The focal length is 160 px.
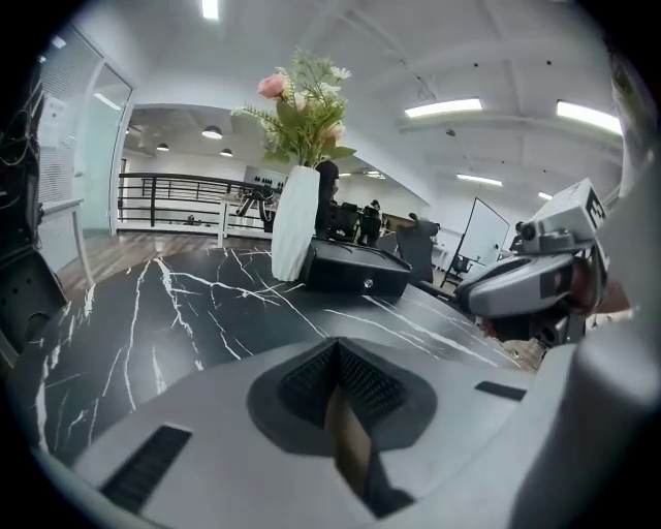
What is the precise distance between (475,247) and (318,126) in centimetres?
528.1

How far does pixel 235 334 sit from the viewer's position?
0.155 meters

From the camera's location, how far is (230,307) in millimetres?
190

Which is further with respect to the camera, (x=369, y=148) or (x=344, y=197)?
(x=344, y=197)

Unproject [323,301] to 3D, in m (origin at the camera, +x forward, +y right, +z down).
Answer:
(0.272, -0.016, 0.069)

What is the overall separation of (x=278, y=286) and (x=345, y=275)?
0.127 meters

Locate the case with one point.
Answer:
[348,439]

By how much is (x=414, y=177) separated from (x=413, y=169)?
0.228m

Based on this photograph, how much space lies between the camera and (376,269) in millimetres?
311

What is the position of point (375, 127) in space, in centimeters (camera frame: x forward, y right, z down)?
(280.0, 96.7, -305.4)

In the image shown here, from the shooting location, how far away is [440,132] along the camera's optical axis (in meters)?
2.575

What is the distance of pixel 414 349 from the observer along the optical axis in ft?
0.668

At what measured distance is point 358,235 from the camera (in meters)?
3.121

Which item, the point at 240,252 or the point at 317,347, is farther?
the point at 240,252

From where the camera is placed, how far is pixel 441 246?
4583 millimetres

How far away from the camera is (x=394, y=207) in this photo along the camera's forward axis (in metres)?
5.147

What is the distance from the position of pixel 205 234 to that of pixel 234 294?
9.764 feet

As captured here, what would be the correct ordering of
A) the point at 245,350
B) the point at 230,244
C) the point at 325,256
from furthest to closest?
1. the point at 230,244
2. the point at 325,256
3. the point at 245,350
